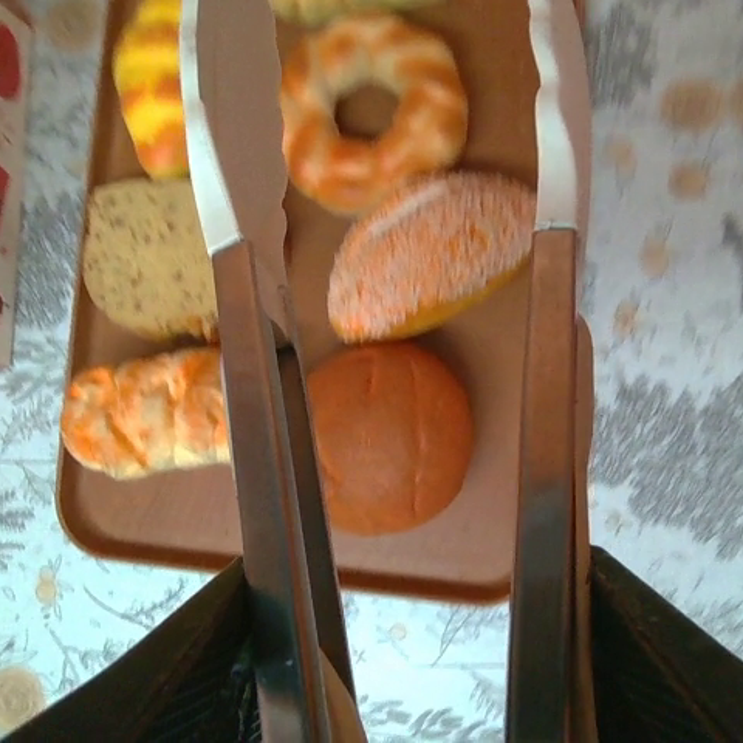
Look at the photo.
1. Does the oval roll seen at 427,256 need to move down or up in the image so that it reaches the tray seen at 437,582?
down
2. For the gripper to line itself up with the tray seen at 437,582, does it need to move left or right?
right
